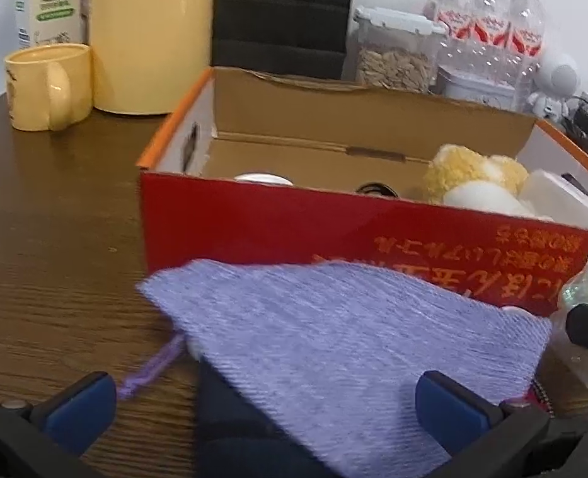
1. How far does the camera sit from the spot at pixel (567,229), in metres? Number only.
0.226
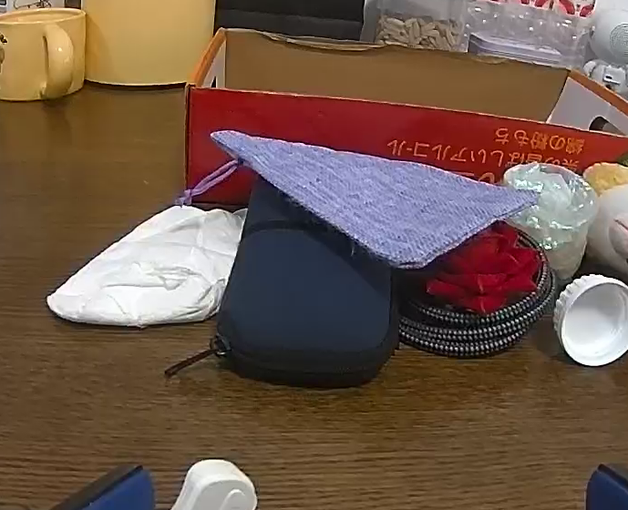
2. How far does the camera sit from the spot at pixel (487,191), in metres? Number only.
0.319
